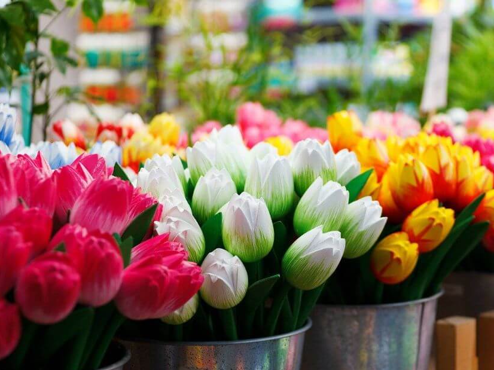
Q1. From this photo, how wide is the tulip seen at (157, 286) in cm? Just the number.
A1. 5.9

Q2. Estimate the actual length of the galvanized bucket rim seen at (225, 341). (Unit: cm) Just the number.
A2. 17.8

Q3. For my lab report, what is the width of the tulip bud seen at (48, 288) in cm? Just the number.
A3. 4.7

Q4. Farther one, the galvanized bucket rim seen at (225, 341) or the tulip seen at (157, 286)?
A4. galvanized bucket rim

